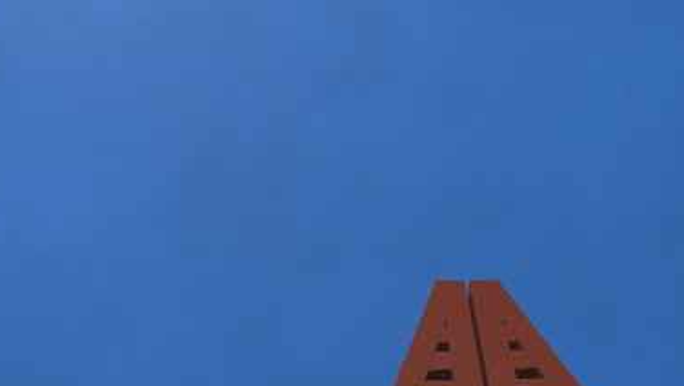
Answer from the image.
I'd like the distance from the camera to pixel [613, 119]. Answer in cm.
about 18.7 cm

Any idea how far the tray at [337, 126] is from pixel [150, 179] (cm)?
about 4.6 cm

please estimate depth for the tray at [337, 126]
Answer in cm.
about 18.8 cm

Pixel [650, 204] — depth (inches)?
about 7.2 in

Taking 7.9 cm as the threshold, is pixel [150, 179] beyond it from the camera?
yes

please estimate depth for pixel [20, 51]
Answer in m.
about 0.193 m

